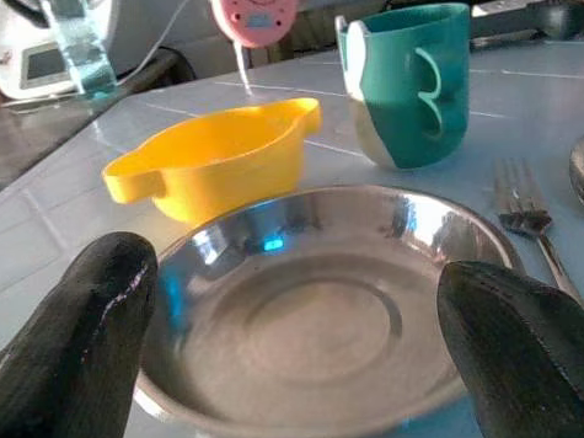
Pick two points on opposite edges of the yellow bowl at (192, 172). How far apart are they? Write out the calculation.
Real size ≈ 14.1 cm
Opposite edges: (115, 200), (320, 126)
Size in the image = √((320 - 115)² + (200 - 126)²) = 218 px
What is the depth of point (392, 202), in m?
0.254
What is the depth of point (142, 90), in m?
0.937
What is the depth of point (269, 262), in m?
0.267
